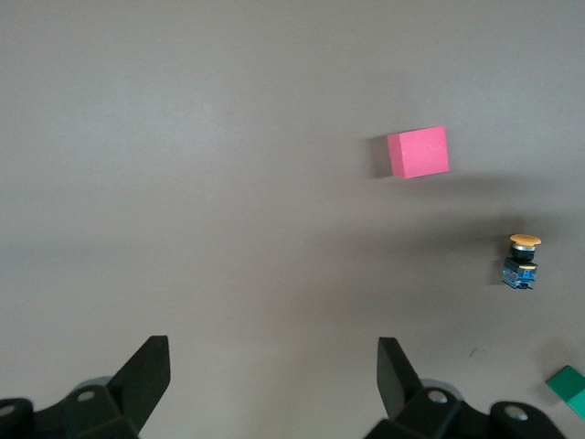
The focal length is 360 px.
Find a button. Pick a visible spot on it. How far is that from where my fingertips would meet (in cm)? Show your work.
Where the fingertips would meet: pixel (273, 357), depth ≈ 16.4 cm
Button: pixel (521, 262), depth ≈ 52.4 cm
Forward = object depth - fingertip depth = 52.4 - 16.4 = 36.0 cm
Right of the fingertips ≈ 34.8 cm
Down from the fingertips ≈ -0.5 cm
Distance = √(forward² + right² + down²) = √(36.0² + 34.8² + (-0.5)²) = 50.1 cm
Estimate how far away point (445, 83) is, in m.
0.495
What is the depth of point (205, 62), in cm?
48.7
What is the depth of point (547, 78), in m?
0.495
